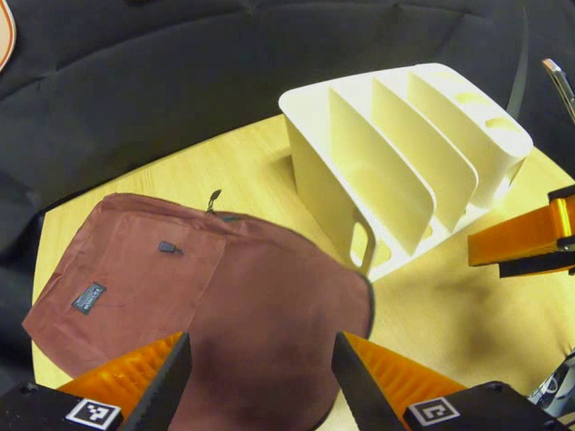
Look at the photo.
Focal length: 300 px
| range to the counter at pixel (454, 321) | 32.6 cm. |
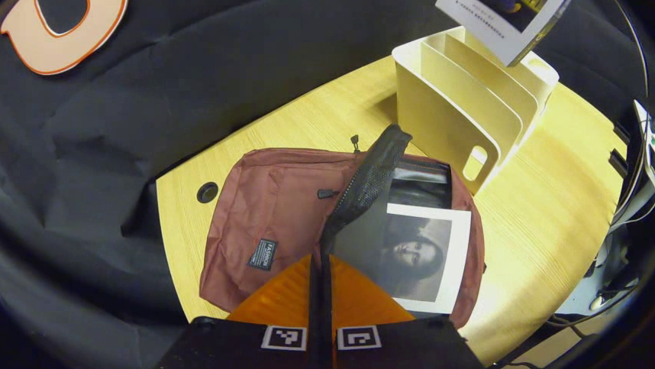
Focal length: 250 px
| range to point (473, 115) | 36.6 cm. |
